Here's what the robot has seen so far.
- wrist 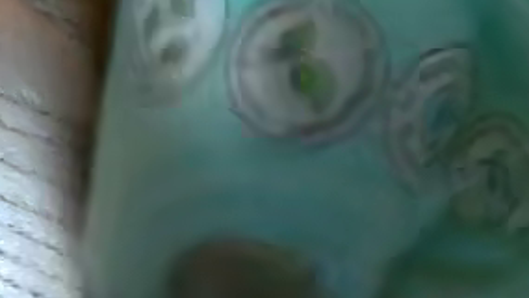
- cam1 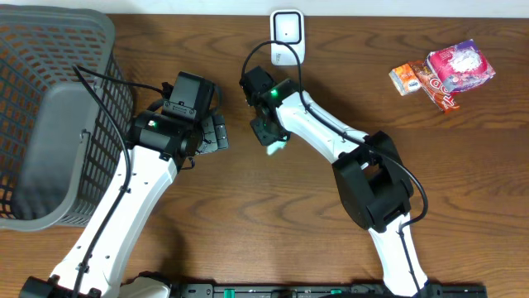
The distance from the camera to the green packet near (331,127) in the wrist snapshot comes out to 7.8 cm.
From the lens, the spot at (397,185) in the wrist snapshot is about 8.5 cm away.
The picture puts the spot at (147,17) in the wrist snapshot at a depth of 7.7 cm.
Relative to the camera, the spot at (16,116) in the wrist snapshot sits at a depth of 9.0 cm.
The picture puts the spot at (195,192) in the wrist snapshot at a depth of 7.5 cm.
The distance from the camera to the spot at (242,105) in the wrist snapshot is 7.5 cm.
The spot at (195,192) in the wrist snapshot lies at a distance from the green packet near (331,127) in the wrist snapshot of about 1.9 cm.
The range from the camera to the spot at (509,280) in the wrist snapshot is 10.7 cm.
